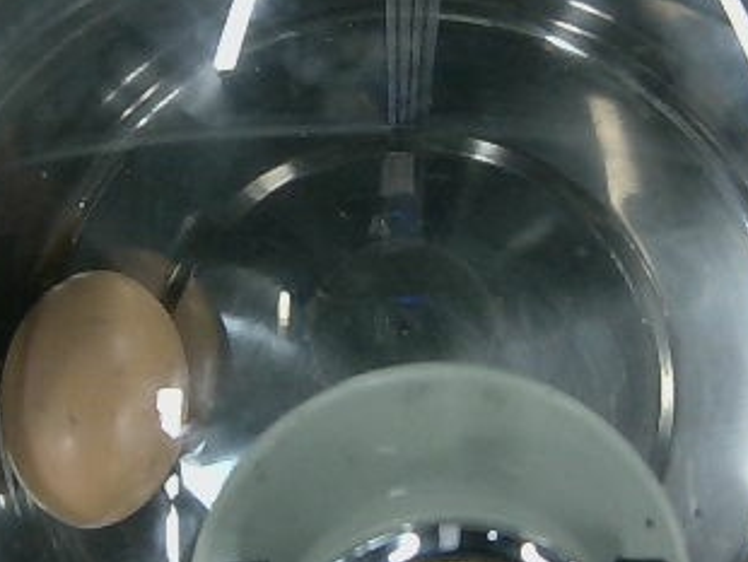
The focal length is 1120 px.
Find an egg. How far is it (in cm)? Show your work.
Pixel: (92, 387)
Edges: (94, 273), (94, 527)
Apparent span = 527 − 273 = 254 px
Physical span ≈ 5.8 cm
Depth = focal length × physical span / apparent span = 1120 × 5.8 / 254 = 25.6 cm
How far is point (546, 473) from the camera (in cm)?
15.9
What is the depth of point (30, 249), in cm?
24.5
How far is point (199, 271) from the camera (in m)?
0.281
